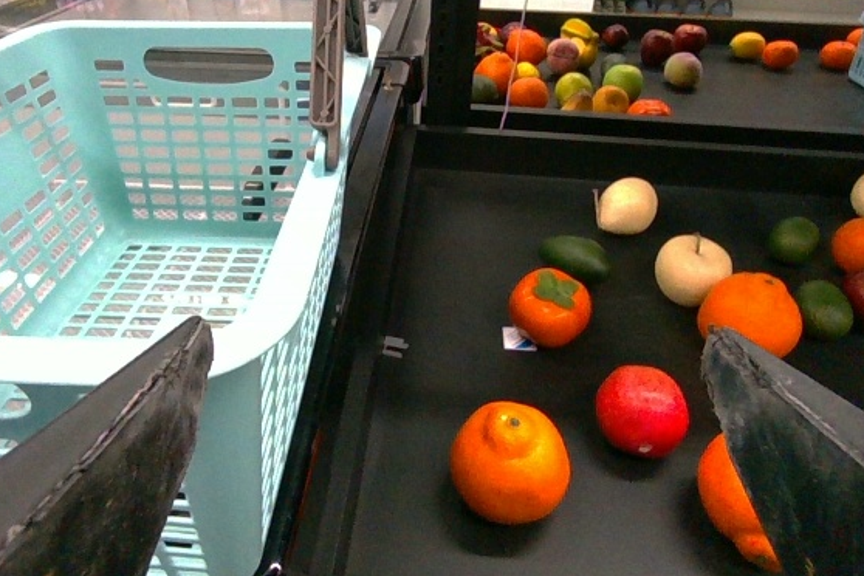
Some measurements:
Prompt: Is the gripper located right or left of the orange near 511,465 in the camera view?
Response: left

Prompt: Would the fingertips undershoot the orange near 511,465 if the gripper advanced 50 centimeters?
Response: no

